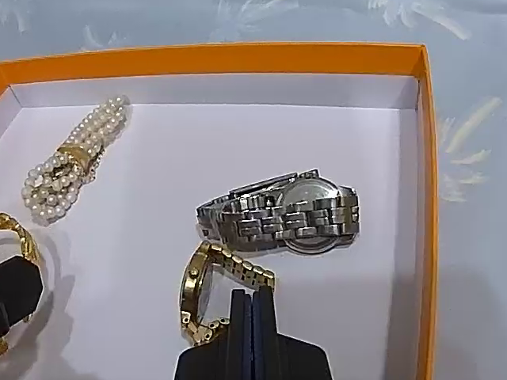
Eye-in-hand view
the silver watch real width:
2 cm
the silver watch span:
5 cm
